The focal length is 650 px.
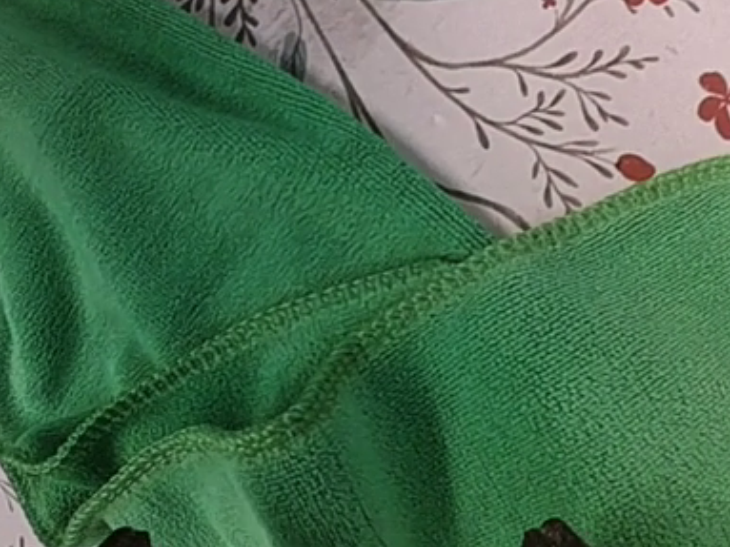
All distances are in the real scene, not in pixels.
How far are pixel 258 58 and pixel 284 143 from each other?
26 mm

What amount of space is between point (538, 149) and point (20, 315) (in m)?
0.146

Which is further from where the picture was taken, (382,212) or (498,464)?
(382,212)

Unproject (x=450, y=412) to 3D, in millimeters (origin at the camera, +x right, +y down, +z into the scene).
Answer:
(18, 29, 135)

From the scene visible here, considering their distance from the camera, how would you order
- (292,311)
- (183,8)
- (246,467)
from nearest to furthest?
(246,467)
(292,311)
(183,8)

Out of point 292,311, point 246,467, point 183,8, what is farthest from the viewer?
point 183,8

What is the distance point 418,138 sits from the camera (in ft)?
0.510

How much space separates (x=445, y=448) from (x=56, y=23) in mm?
161

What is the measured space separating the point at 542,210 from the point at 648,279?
0.030m

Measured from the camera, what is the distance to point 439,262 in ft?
0.476

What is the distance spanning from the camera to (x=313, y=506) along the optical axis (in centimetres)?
11.8

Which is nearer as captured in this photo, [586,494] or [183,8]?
[586,494]

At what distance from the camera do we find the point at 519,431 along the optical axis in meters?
0.127

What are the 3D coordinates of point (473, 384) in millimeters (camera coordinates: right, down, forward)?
(22, 23, 132)

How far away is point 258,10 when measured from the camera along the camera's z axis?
165mm

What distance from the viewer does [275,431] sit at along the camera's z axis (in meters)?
0.117

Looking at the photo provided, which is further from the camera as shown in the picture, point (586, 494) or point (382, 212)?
point (382, 212)

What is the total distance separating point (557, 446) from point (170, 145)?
11.4 cm

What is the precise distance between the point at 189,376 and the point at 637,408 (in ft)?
0.330

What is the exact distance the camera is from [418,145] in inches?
6.12

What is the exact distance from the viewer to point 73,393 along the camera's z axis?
17.2 centimetres

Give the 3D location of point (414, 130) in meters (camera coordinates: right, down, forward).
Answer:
(0.012, -0.035, 0.156)

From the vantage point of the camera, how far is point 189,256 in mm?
157
